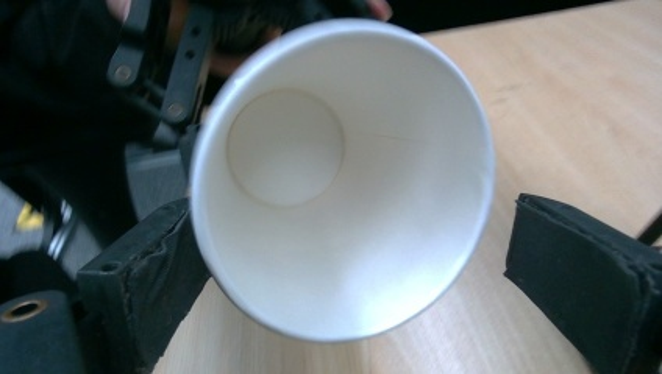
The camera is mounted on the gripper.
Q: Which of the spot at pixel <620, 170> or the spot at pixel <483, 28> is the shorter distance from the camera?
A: The spot at pixel <620, 170>.
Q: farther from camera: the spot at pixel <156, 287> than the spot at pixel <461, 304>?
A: No.
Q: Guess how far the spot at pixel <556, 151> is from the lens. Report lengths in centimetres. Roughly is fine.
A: Around 27 cm.
